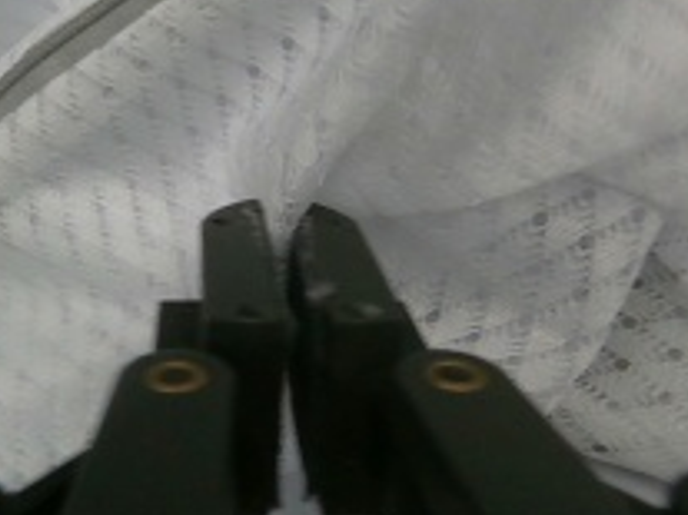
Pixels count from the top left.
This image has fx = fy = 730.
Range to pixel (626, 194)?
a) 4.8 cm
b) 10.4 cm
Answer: b) 10.4 cm
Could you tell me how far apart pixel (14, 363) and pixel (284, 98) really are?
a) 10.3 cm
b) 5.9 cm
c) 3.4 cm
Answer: b) 5.9 cm
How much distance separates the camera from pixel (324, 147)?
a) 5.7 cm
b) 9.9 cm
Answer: b) 9.9 cm
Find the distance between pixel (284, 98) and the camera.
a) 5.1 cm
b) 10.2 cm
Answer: b) 10.2 cm
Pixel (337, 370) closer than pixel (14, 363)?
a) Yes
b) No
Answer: a) Yes
